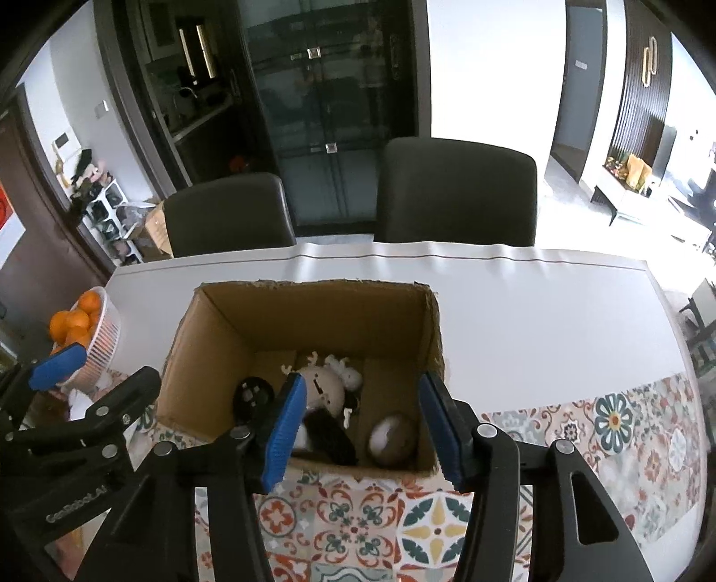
viewer distance to the surface at <543, 270>: 40.8cm
farther of the surface at <125, 305> and the surface at <353, 227>: the surface at <353, 227>
the surface at <210, 195> distance from viewpoint: 50.4cm
camera depth of the surface at <308, 375>: 30.3cm
camera range to the surface at <459, 370>: 33.2cm
camera-to-surface at <496, 92> distance: 77.4cm
Euclidean the surface at <543, 270>–the surface at <125, 305>: 88.9cm
the surface at <308, 375> / the surface at <353, 227> distance: 139.1cm
